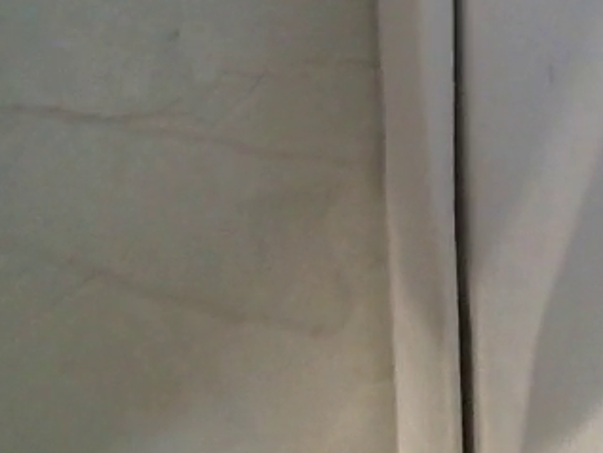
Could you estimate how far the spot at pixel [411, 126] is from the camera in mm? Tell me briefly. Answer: Approximately 119 millimetres.
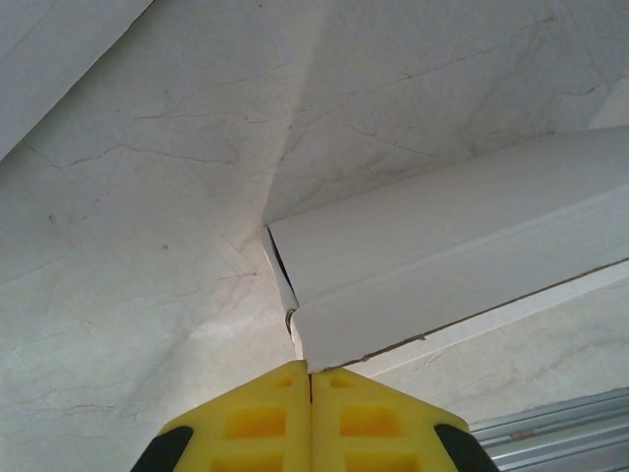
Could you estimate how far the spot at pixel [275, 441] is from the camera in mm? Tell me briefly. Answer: Approximately 61 millimetres.
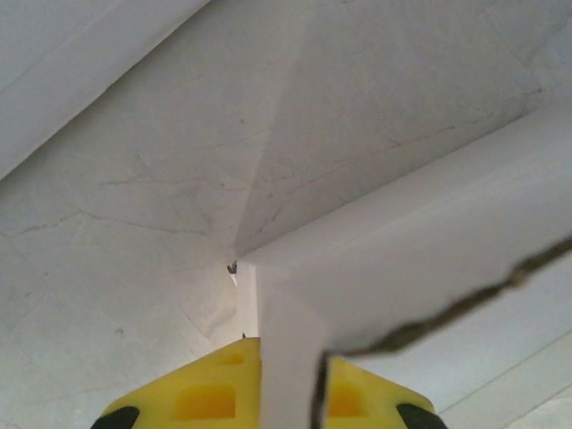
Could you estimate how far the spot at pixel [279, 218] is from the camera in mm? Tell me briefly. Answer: Approximately 212 millimetres.
